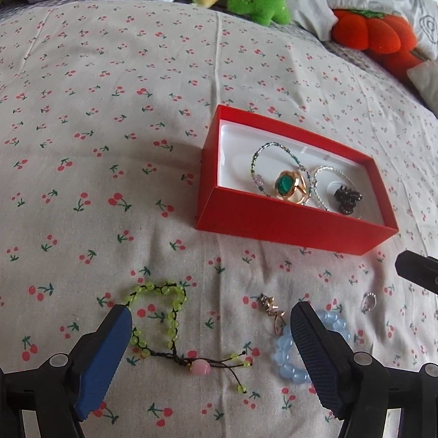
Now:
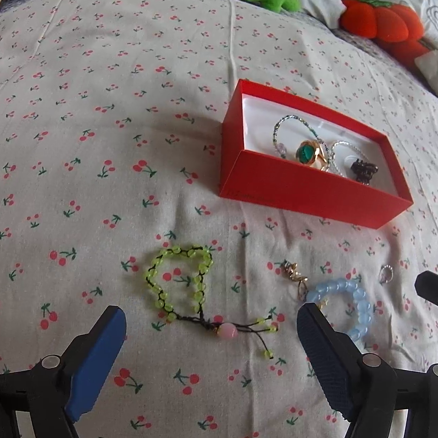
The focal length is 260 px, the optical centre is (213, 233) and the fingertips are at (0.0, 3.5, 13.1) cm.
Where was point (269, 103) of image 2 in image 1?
[250, 129]
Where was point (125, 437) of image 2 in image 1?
out of view
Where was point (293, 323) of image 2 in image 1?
[268, 356]
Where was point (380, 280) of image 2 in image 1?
[363, 308]
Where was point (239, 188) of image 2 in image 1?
[215, 222]
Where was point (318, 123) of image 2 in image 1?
[301, 148]
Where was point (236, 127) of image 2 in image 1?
[212, 160]
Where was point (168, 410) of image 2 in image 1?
out of view
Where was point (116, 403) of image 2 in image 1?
[95, 432]
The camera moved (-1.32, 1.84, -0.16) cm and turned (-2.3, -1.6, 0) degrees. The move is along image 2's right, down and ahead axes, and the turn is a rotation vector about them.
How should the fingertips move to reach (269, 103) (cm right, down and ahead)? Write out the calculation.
Same point in image 1: (250, 129)
Lens distortion: too large to triangulate
Depth ≈ 21.5 cm
Right of the camera ≈ 5.2 cm
Down from the camera ≈ -12.0 cm
From the fingertips = (right, down, depth) − fingertips = (5.2, -12.0, 21.5) − (0.0, 3.5, 13.1) = (5.2, -15.5, 8.4) cm
Is that point where the fingertips would close? no
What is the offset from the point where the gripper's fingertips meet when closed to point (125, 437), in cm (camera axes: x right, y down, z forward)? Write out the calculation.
Same point in image 1: out of view, so can't triangulate
Depth ≈ 11.3 cm
Right of the camera ≈ -5.3 cm
Down from the camera ≈ 12.2 cm
From the fingertips = (right, down, depth) − fingertips = (-5.3, 12.2, 11.3) − (0.0, 3.5, 13.1) = (-5.3, 8.7, -1.8) cm
Is that point where the fingertips would close? no
